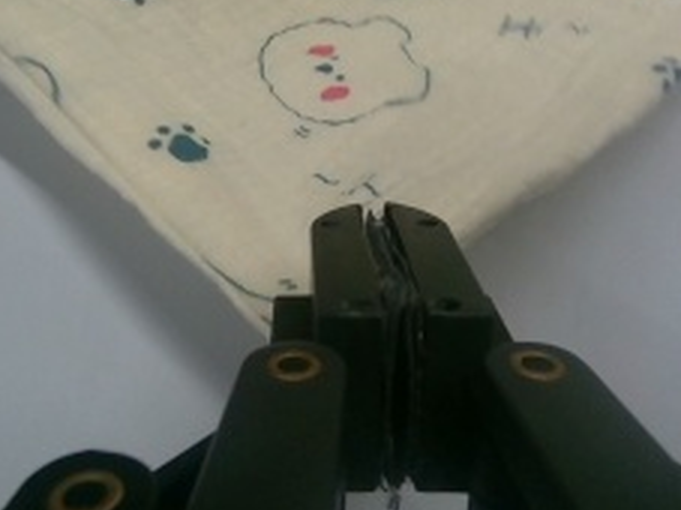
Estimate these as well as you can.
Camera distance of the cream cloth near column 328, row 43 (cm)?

19.4 cm

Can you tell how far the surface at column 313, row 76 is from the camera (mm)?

186 mm

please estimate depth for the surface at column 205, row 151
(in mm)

163 mm

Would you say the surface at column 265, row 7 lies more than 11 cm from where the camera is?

yes

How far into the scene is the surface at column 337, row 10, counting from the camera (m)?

0.201 m

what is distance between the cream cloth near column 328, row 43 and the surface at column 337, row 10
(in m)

0.015 m

